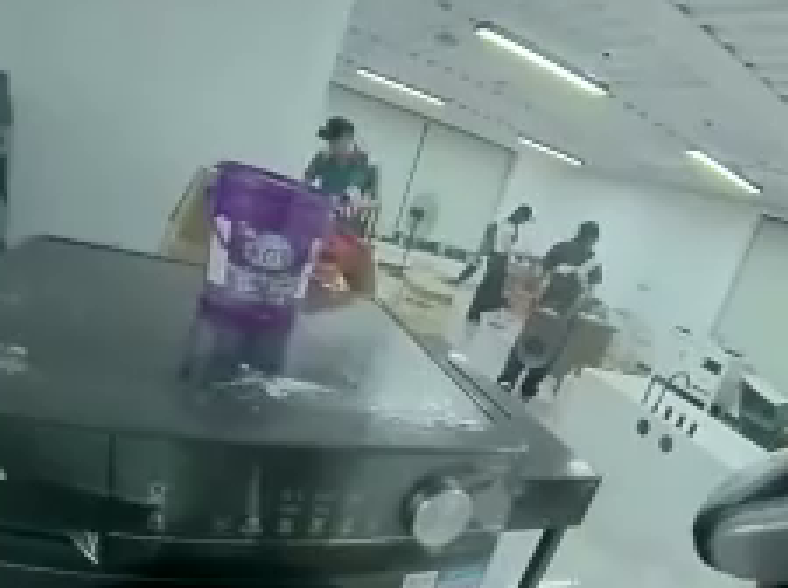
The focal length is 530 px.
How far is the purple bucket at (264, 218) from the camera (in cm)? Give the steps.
Physical size ≈ 13.2 cm
Edge pixels: (212, 233), (309, 265)
Size in the image = √((309 − 212)² + (265 − 233)²) = 102 px
Depth = focal length × physical size ÷ size in the image = 530 × 13.2 ÷ 102 = 68.6 cm
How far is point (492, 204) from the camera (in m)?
6.393
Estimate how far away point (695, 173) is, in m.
5.461
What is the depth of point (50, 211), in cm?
137.4
